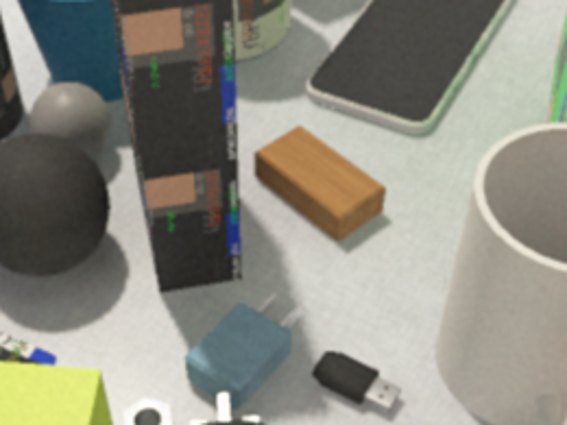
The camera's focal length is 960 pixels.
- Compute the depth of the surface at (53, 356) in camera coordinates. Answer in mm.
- Around 425 millimeters
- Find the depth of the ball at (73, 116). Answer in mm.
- Around 483 millimeters
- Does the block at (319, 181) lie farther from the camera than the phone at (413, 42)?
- No
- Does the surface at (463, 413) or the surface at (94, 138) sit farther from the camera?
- The surface at (94, 138)
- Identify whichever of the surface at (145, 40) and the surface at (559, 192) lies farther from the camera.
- The surface at (559, 192)
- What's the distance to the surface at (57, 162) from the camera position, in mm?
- Around 423 millimeters
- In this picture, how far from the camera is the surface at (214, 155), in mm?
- Around 398 millimeters
